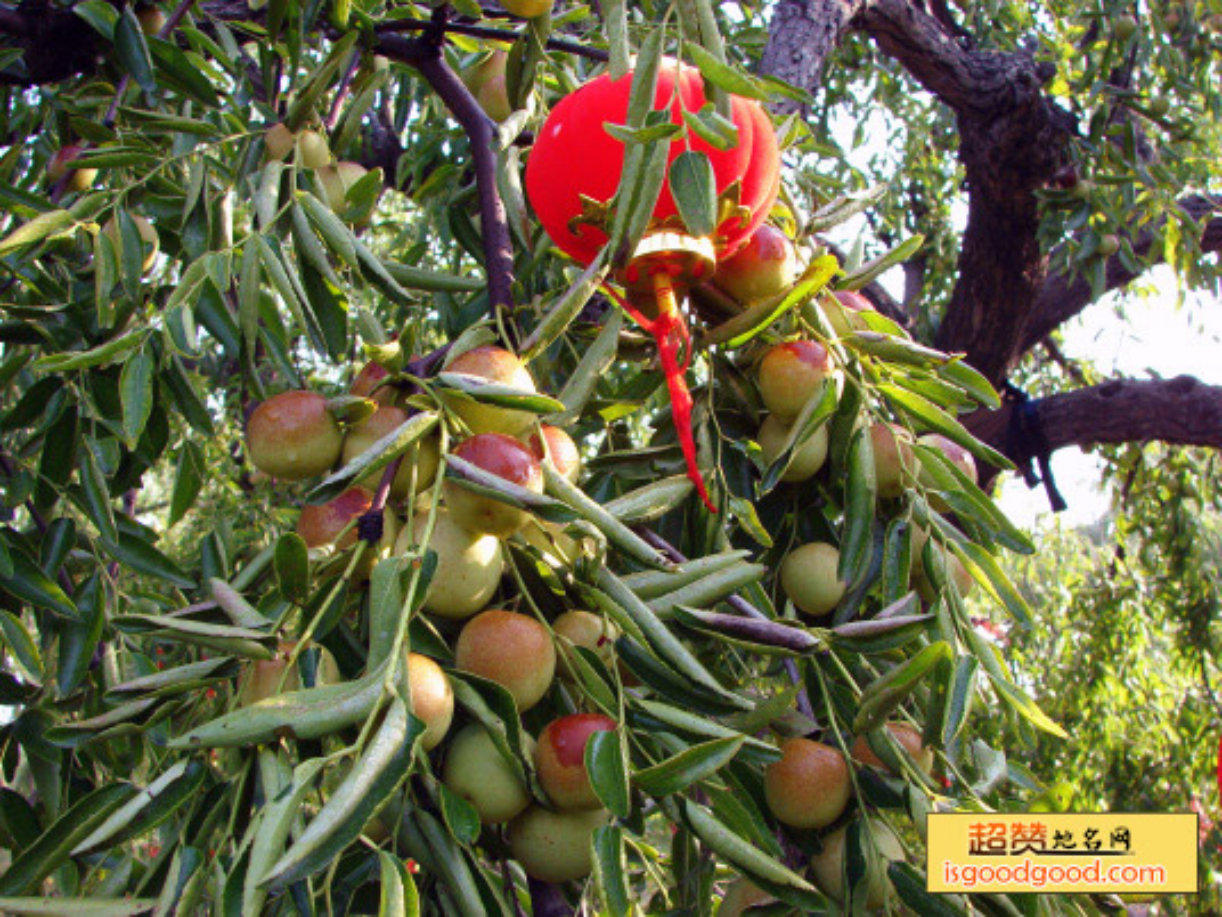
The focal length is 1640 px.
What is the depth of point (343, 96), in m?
0.77
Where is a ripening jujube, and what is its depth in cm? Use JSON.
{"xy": [292, 436], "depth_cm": 58.9}
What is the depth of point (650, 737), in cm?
54.9
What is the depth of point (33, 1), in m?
0.79
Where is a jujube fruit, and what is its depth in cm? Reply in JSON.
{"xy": [454, 564], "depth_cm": 54.4}
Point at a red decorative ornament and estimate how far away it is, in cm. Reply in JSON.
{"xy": [669, 242], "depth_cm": 59.2}
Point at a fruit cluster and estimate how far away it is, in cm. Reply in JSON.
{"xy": [459, 589], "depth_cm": 54.8}
